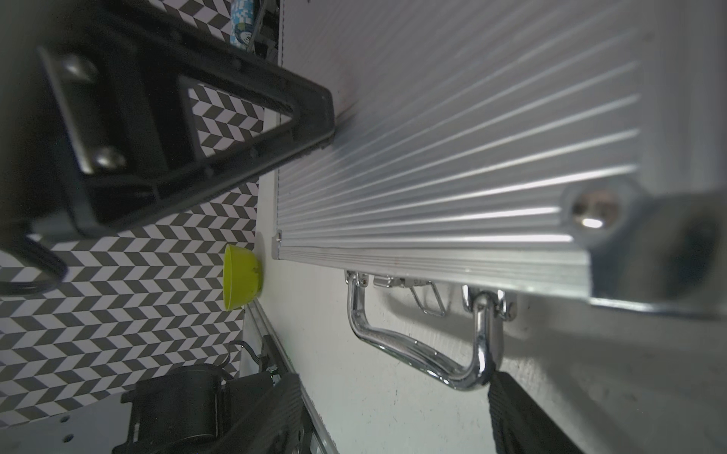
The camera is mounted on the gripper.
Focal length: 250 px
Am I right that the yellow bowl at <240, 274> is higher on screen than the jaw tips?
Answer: Yes.
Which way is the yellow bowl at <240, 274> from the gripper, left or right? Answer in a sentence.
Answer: Relative to the gripper, the yellow bowl at <240, 274> is on the left.
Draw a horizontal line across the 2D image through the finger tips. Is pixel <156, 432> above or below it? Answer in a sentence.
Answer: In the 2D image, pixel <156, 432> is below the finger tips.
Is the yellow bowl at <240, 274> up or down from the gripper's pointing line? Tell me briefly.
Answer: Move down.
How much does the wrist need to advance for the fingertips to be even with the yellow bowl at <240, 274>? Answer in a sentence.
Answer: In the gripper's forward direction, the gap from the tips to the yellow bowl at <240, 274> measures 11.4 in.
